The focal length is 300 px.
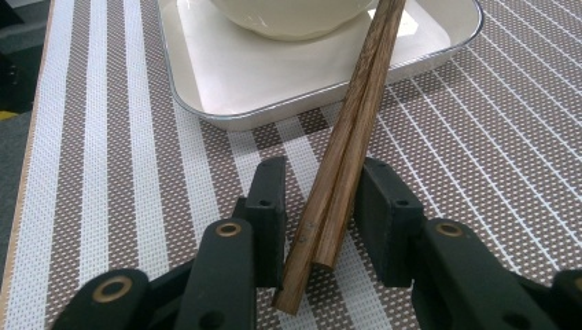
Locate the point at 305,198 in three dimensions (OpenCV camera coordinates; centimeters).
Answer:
(0.5, 1.3, 11.4)

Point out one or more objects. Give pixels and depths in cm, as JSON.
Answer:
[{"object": "plate", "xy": [227, 88], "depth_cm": 15.1}]

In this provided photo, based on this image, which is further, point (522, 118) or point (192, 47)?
point (192, 47)

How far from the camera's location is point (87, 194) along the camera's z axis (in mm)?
129

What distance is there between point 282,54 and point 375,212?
11.1cm

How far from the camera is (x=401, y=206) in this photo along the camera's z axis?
0.071 metres

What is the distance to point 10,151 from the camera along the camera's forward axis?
92.2cm

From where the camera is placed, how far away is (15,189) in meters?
0.852

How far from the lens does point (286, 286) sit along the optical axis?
0.251 ft

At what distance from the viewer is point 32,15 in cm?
129.0

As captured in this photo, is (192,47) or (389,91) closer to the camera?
(389,91)

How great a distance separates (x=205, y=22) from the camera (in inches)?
7.02

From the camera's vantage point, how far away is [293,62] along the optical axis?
0.514 feet

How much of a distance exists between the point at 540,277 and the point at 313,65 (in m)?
0.128

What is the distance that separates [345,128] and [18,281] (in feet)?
0.440

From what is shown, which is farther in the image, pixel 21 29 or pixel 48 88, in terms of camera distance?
pixel 21 29

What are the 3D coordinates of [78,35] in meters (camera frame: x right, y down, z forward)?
(-0.135, -0.083, 0.188)

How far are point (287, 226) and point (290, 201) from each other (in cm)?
1.9
